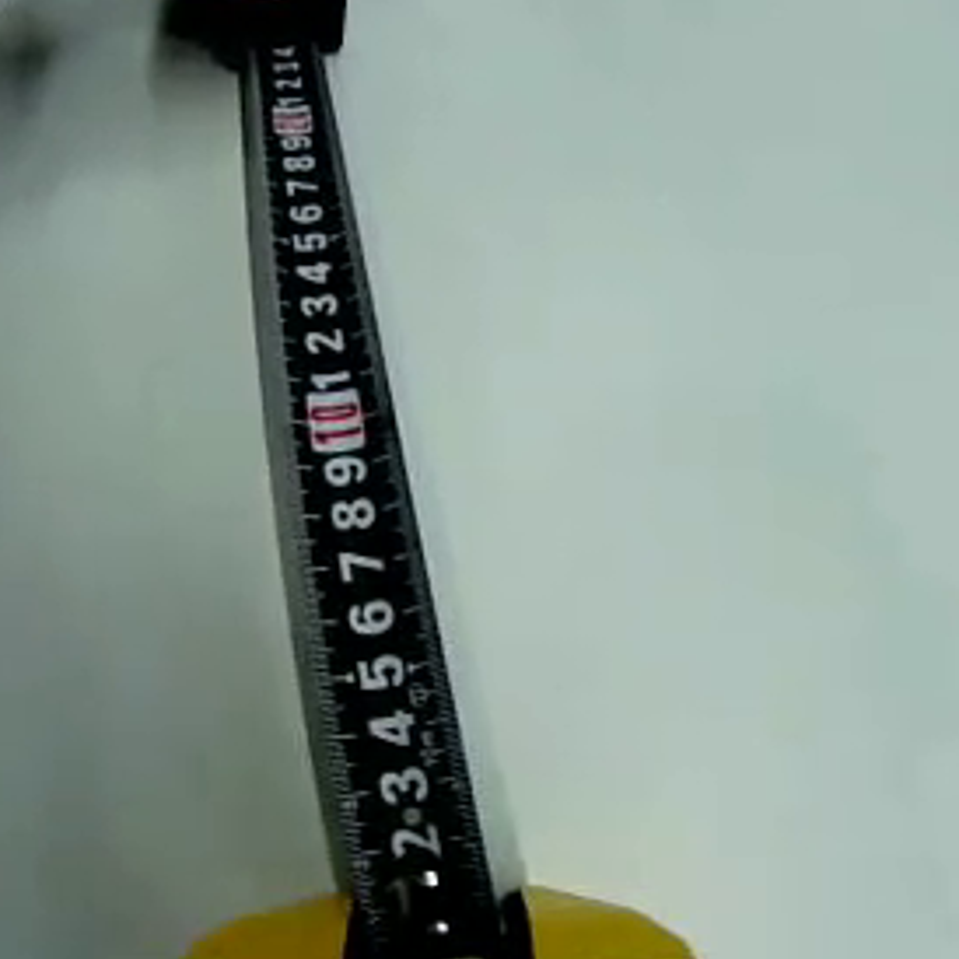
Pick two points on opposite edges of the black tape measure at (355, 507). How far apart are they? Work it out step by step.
True size ≈ 2.5 cm
Edges: (282, 523), (409, 497)
Apparent size = √((409 - 282)² + (523 - 497)²) = 130 px
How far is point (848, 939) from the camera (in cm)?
12.2
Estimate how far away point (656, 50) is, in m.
0.205
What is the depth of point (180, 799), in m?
0.133
